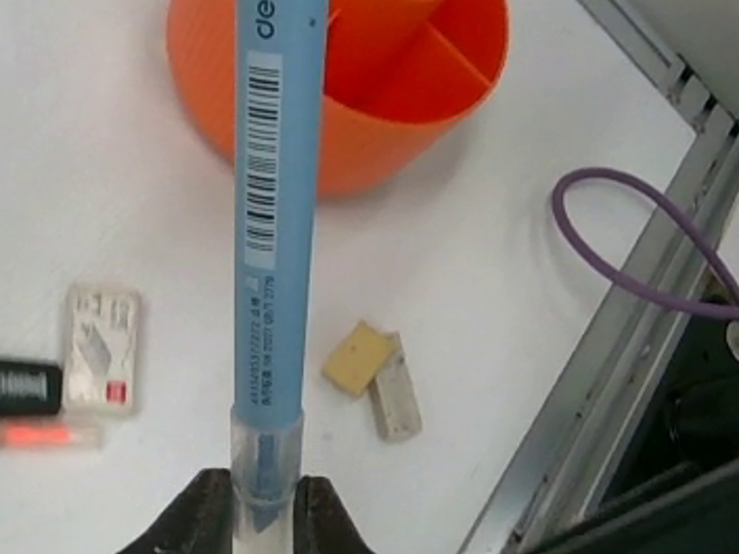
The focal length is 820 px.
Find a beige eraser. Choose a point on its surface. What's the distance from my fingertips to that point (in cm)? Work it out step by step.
Where the fingertips would meet: pixel (261, 490), depth ~ 14.9 cm
Beige eraser: pixel (363, 354), depth ~ 39.8 cm
Forward = object depth - fingertip depth = 39.8 - 14.9 = 24.9 cm
Right of the fingertips ~ 4.0 cm
Down from the fingertips ~ -3.8 cm
Total distance = sqrt(forward**2 + right**2 + down**2) = sqrt(24.9**2 + 4.0**2 + (-3.8)**2) = 25.5 cm
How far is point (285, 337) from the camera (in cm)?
11.8
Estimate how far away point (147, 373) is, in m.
0.370
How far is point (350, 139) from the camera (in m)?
0.348
